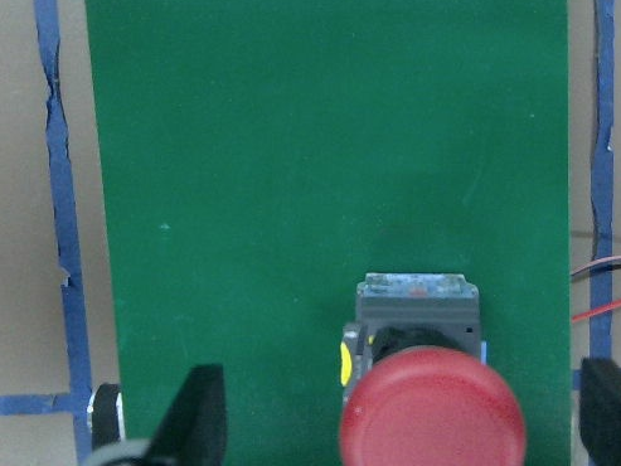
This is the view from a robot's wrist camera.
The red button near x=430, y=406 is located 2.2 centimetres from the end effector's fingertips.
